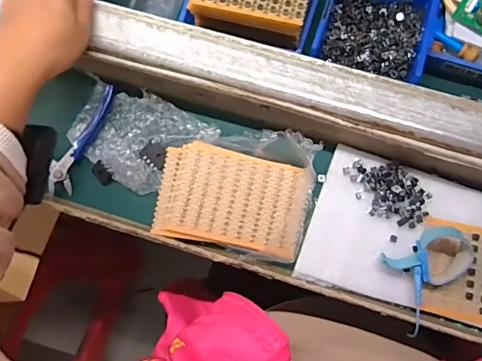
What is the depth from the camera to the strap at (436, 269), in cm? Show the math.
Edges: (452, 227), (411, 337)
Real size across the view ≈ 10.5 cm
Apparent size = sqrt((452 - 411)^2 + (337 - 227)^2) = 117 px
Focal length ≈ 450 px
Depth = focal length * real size / apparent size = 450 * 10.5 / 117 = 40.4 cm
